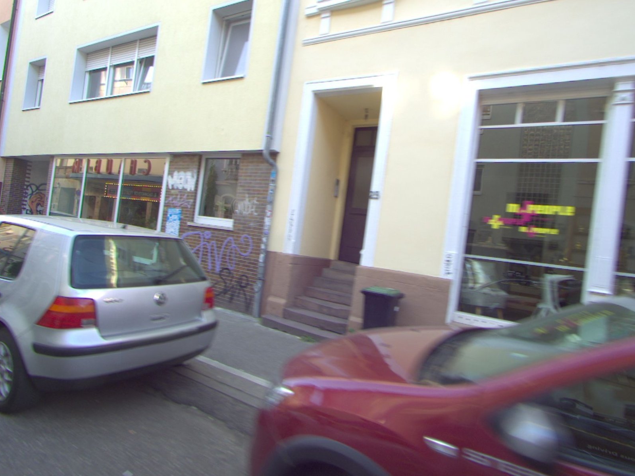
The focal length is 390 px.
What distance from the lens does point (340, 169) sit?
7.58m

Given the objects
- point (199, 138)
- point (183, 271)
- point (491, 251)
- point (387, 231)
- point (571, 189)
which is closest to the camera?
point (183, 271)

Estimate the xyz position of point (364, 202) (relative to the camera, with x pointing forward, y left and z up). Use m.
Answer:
(8.57, -1.03, 0.75)

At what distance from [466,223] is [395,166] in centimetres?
127

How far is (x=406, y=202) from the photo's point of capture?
5.59m

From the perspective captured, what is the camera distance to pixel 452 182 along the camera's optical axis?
5274 millimetres

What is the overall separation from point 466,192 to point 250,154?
3899mm

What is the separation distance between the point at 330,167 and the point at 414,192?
7.23ft

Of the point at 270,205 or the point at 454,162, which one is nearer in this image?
the point at 454,162

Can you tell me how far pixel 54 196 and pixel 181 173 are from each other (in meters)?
5.49

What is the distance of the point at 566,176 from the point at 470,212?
191 inches

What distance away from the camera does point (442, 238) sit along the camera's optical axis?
527 cm

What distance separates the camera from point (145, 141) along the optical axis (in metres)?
8.69

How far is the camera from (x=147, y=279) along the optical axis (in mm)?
3377

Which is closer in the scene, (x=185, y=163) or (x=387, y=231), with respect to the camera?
(x=387, y=231)

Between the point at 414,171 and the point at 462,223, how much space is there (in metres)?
0.98

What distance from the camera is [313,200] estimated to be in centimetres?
689

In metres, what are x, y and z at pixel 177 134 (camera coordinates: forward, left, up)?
(8.13, 2.84, 2.03)

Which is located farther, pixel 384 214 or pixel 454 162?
pixel 384 214

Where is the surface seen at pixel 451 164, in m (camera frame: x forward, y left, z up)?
(5.30, -1.82, 0.97)

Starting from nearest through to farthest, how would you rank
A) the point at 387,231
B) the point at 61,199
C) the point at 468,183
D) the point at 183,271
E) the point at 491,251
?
the point at 183,271, the point at 468,183, the point at 387,231, the point at 491,251, the point at 61,199

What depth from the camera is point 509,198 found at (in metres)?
10.6

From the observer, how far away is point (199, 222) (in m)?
7.98
